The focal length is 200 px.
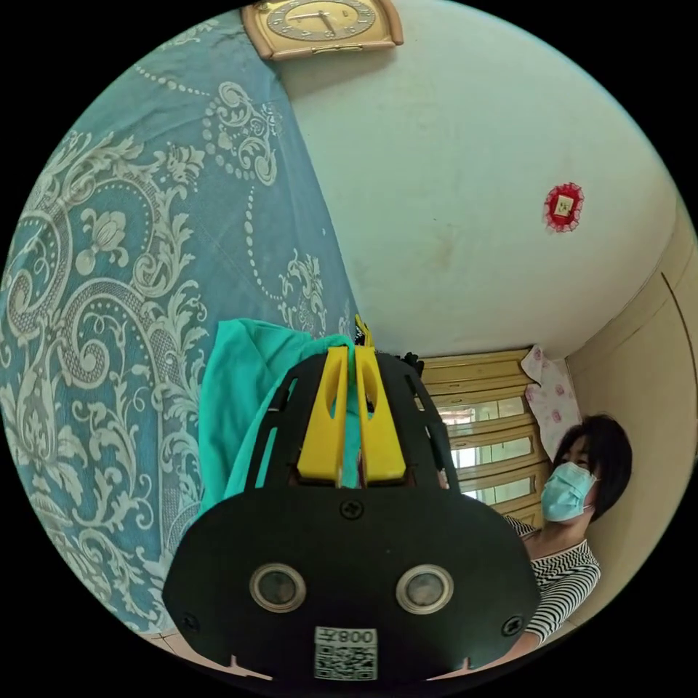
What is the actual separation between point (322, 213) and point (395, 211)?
0.924 ft

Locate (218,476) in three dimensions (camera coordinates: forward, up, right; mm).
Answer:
(148, -116, -126)

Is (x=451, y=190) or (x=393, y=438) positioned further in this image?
(x=451, y=190)

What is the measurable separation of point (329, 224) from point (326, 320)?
0.36 metres

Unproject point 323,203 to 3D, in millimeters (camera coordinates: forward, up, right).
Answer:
(587, 518, -92)

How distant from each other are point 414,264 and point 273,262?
768 mm

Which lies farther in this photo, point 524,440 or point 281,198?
point 524,440

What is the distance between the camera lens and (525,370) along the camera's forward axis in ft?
4.81

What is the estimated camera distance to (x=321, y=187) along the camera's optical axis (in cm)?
55.6

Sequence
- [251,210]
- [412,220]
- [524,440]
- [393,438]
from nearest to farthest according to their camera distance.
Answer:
[393,438], [251,210], [412,220], [524,440]

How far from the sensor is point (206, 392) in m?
0.17

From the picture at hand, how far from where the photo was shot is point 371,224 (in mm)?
705

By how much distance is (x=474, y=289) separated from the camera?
100.6cm

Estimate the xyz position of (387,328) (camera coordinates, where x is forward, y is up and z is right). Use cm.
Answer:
(141.8, 18.5, 26.4)

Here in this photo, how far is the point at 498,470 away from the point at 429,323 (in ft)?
4.52

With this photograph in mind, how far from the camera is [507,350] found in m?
1.64

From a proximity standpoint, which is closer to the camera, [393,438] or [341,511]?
[341,511]

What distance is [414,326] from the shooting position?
1.39 metres

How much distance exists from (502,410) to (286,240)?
6.414 ft

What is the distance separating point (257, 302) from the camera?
0.28 meters

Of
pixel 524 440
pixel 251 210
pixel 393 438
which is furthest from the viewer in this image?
pixel 524 440

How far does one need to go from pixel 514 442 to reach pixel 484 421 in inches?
14.25

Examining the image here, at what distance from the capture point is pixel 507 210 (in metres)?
0.55
